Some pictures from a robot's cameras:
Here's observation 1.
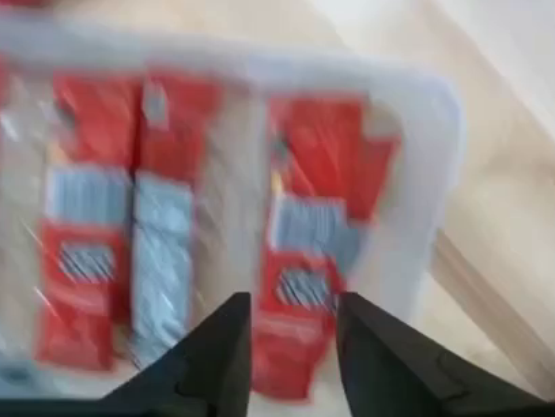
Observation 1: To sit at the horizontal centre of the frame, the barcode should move right.
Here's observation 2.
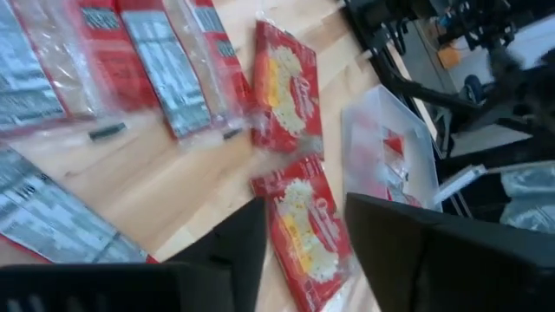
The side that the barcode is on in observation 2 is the left.
